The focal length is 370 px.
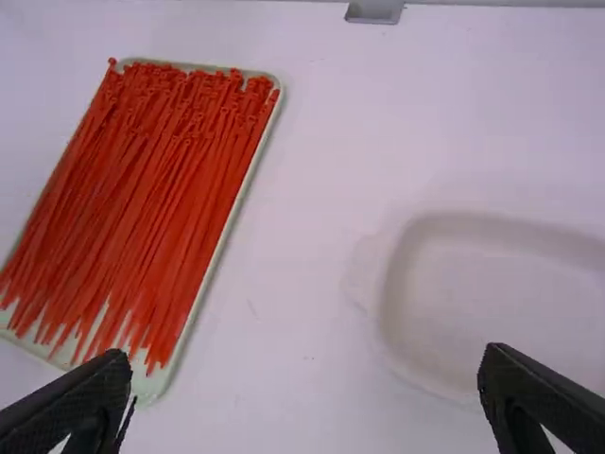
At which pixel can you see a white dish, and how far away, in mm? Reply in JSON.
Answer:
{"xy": [492, 294], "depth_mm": 300}

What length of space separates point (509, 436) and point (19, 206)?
56.6cm

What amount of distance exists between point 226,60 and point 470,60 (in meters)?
0.284

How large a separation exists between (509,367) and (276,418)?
0.273 m

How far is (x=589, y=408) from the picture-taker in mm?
62

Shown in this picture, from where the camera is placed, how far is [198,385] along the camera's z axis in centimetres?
33.9

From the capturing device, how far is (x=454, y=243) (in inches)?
12.55

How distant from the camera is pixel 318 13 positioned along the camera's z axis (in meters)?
0.452

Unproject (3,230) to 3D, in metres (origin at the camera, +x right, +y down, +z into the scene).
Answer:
(-0.378, -0.001, 0.461)

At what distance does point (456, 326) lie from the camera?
299 millimetres

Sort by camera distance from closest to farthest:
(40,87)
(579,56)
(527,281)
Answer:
1. (527,281)
2. (579,56)
3. (40,87)

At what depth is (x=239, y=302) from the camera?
0.355 meters

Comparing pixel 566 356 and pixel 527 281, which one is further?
pixel 527 281

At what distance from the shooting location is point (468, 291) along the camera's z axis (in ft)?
1.000

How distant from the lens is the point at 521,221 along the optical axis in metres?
0.286

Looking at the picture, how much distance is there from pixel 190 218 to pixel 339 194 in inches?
6.19

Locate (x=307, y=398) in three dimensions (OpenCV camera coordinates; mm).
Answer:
(3, 141, 312)

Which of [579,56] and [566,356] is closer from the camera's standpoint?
[566,356]
